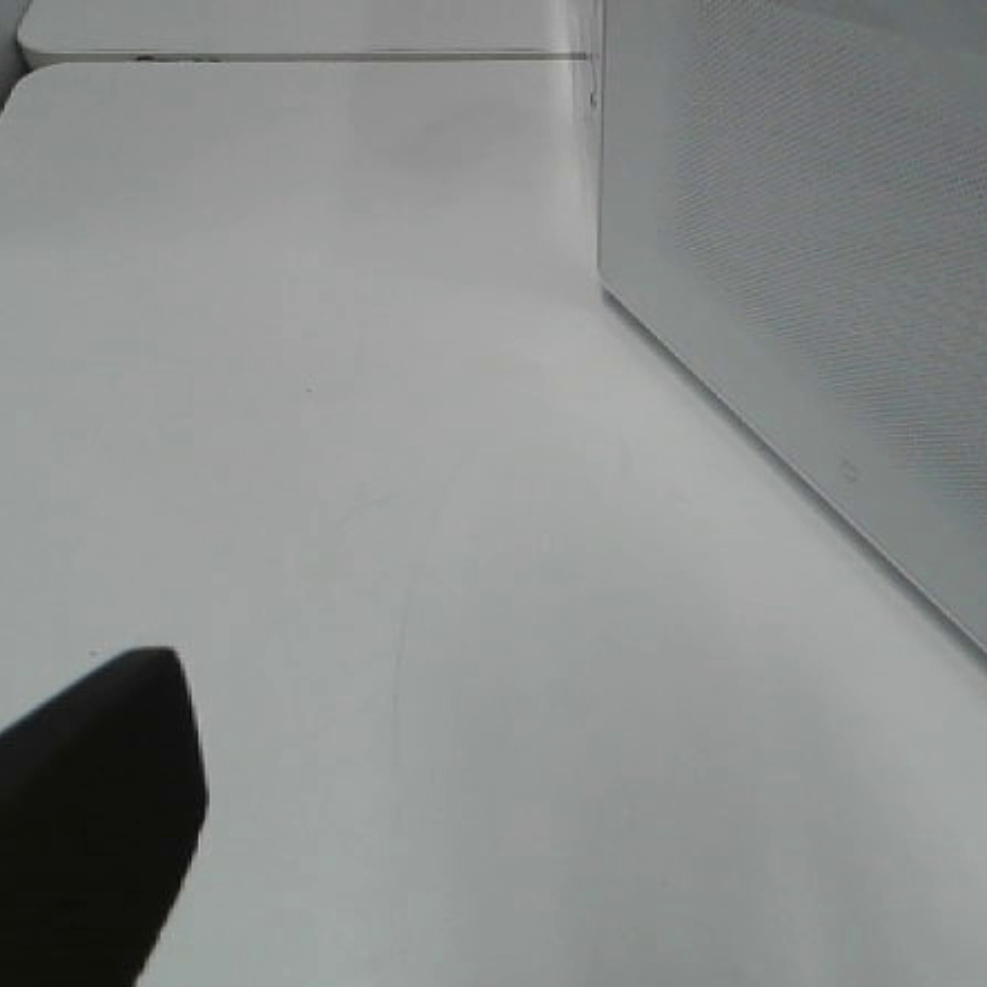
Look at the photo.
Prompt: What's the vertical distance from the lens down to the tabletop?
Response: 36.2 cm

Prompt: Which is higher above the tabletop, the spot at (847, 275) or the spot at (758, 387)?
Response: the spot at (847, 275)

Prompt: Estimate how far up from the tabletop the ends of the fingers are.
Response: 25.0 cm

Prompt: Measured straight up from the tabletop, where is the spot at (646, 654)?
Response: 0.0 cm

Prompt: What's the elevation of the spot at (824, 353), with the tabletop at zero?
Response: 7.9 cm

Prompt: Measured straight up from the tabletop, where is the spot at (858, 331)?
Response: 9.9 cm

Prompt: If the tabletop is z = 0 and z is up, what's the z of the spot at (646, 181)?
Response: 8.9 cm

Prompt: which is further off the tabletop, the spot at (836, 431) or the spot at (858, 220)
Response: the spot at (858, 220)

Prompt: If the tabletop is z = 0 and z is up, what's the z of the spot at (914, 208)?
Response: 15.7 cm

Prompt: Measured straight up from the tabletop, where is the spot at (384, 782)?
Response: 0.0 cm

